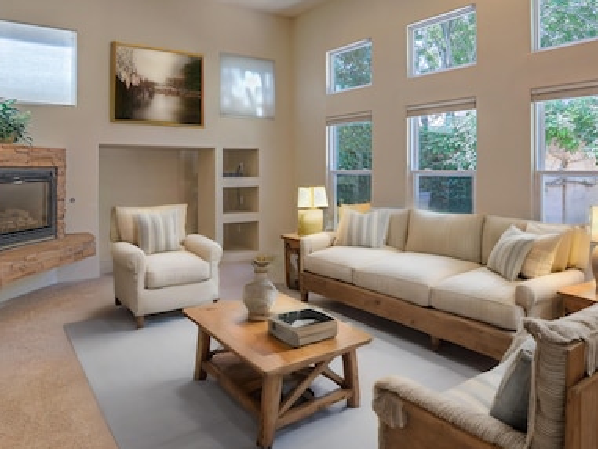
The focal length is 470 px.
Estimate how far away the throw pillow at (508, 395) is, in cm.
142.4
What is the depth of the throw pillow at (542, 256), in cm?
329.3
